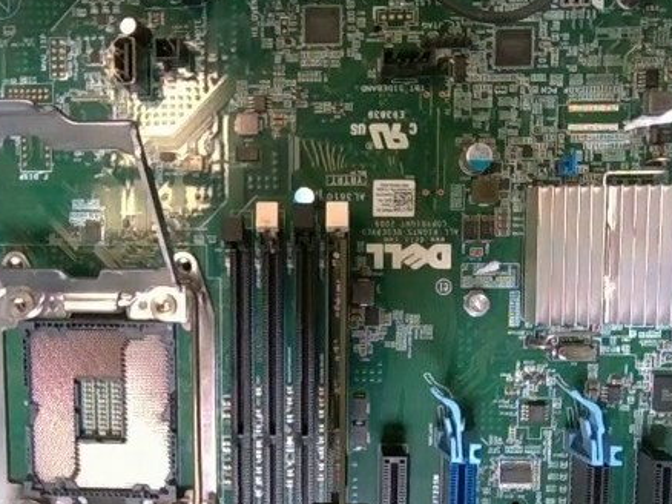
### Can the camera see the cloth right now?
No.

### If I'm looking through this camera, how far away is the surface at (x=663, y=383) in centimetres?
19.4 cm.

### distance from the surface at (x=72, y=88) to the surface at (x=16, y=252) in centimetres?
5.7 cm.

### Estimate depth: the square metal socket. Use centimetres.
19.2 cm.

